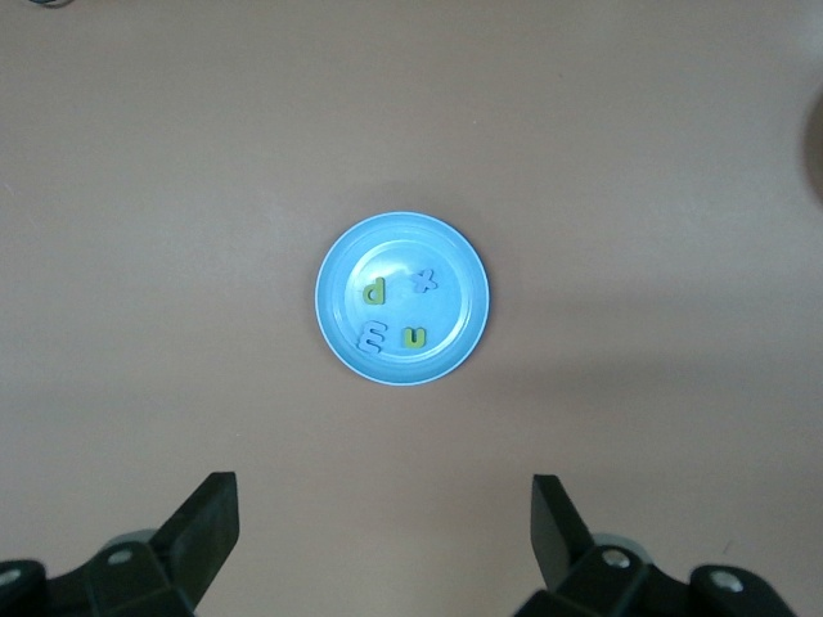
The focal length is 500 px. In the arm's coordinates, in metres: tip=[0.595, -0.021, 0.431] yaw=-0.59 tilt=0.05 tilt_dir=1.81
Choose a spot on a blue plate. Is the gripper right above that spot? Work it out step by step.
Blue plate: pixel (401, 296)
Spot straight below the gripper: (421, 346)
Gap right in the picture ≈ -0.022 m
Gap up in the picture ≈ 0.060 m
Picture right, in the arm's axes = (cos(yaw), sin(yaw)) = (cos(-0.59), sin(-0.59)) = (0.831, -0.556)
Picture up, in the arm's axes = (-sin(yaw), cos(yaw)) = (0.556, 0.831)
Move = gap right × picture right + gap up × picture up = -0.022 × (0.831, -0.556) + 0.060 × (0.556, 0.831) = (0.015, 0.062) m
Goal = tip + move = (0.595, -0.021) + (0.015, 0.062) = (0.610, 0.041) m
Distance to move = √(0.015² + 0.062²) = 0.064 m
Lined up (within 0.02 m)? 0.064 ≥ 0.02, so no
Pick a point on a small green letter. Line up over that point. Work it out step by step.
Small green letter: pixel (376, 292)
Spot straight below the gripper: (421, 346)
Gap right in the picture ≈ -0.052 m
Gap up in the picture ≈ 0.065 m
Picture right, in the arm's axes = (cos(yaw), sin(yaw)) = (cos(-0.59), sin(-0.59)) = (0.831, -0.556)
Picture up, in the arm's axes = (-sin(yaw), cos(yaw)) = (0.556, 0.831)
Move = gap right × picture right + gap up × picture up = -0.052 × (0.831, -0.556) + 0.065 × (0.556, 0.831) = (-0.007, 0.083) m
Goal = tip + move = (0.595, -0.021) + (-0.007, 0.083) = (0.588, 0.062) m
Distance to move = √((-0.007)² + 0.083²) = 0.083 m
Already lined up (within 0.02 m)? 0.083 ≥ 0.02, so no
